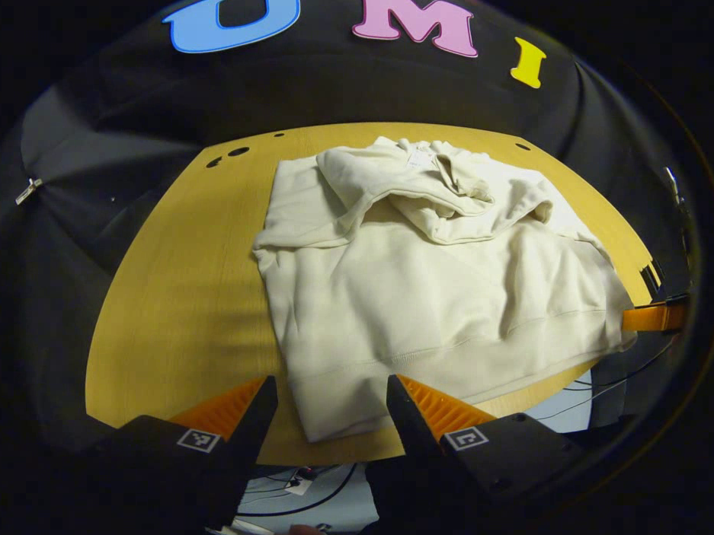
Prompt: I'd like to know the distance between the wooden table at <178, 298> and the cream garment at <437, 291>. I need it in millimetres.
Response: Around 264 mm

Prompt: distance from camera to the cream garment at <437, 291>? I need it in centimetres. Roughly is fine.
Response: Around 21 cm

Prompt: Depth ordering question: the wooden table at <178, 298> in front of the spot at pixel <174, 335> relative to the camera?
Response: No

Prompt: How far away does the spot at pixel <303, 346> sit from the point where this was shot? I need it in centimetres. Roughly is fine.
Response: Around 18 cm

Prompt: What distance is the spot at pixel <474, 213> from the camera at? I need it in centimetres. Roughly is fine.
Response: Around 27 cm

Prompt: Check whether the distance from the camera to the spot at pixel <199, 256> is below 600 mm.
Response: Yes

